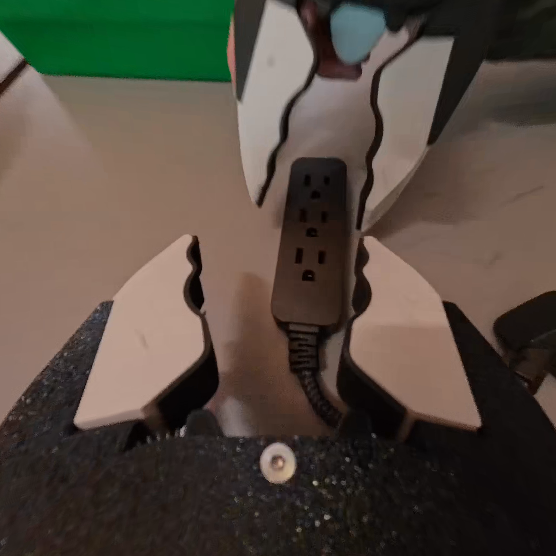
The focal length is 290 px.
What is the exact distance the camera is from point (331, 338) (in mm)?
171

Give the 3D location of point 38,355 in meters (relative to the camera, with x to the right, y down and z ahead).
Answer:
(-0.145, 0.046, 0.184)

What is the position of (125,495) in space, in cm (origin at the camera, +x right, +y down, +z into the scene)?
(-2.3, 3.3, 4.8)

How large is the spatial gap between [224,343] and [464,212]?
181 mm

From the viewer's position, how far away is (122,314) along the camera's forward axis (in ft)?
0.276

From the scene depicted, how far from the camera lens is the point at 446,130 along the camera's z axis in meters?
0.230

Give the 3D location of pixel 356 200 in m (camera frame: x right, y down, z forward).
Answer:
(0.058, -0.057, 0.210)

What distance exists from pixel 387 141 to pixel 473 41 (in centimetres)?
4.6

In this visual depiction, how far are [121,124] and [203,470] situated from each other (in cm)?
31.1

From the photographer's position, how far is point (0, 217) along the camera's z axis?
233 mm

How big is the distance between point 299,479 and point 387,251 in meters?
0.084

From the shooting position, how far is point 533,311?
0.484 feet

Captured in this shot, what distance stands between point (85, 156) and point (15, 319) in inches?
5.81

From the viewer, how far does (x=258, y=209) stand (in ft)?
0.704

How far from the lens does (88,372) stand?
69 millimetres

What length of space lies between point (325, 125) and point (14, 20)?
30.3 centimetres

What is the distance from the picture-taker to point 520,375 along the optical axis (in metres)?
0.131

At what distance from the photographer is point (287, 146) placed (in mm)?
239
